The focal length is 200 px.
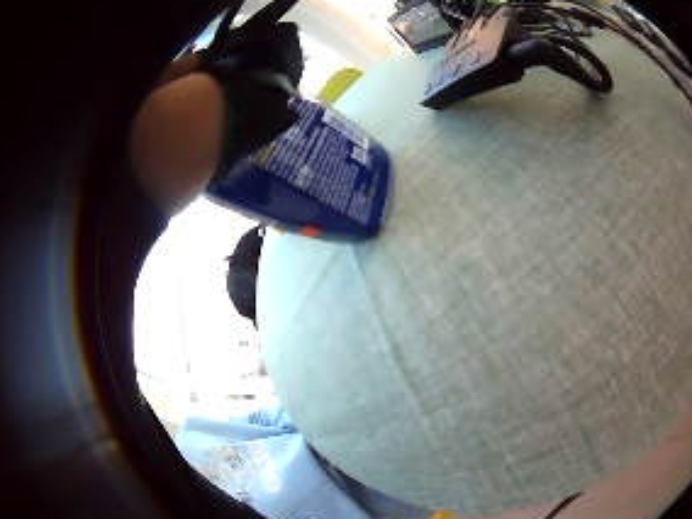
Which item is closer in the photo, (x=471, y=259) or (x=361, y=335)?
(x=471, y=259)

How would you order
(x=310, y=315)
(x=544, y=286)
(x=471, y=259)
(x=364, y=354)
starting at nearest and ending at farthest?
(x=544, y=286) → (x=471, y=259) → (x=364, y=354) → (x=310, y=315)

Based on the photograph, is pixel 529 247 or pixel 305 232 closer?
pixel 529 247

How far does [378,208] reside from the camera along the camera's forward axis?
0.411ft

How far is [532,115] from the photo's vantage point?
4.9cm

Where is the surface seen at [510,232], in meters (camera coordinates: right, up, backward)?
(0.062, 0.011, -0.058)

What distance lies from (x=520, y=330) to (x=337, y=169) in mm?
119

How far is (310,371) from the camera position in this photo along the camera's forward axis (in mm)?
169

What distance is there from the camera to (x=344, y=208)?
114 millimetres

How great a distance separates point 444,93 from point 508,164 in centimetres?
7.1

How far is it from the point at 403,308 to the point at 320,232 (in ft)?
0.21

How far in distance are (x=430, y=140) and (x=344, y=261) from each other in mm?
108

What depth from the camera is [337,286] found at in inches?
6.10

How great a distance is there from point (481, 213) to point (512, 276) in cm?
3.2

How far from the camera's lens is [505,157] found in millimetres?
63

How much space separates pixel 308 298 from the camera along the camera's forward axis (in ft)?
0.65

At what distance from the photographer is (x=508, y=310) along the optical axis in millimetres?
53

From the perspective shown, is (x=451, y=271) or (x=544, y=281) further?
(x=451, y=271)

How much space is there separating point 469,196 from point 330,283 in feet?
0.40

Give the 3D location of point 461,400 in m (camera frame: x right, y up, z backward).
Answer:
(0.041, -0.059, -0.058)

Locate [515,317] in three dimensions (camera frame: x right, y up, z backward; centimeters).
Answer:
(5.7, -2.2, -5.0)

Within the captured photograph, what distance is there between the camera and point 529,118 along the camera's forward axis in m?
0.05

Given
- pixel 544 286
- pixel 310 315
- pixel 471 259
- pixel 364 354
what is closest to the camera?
pixel 544 286
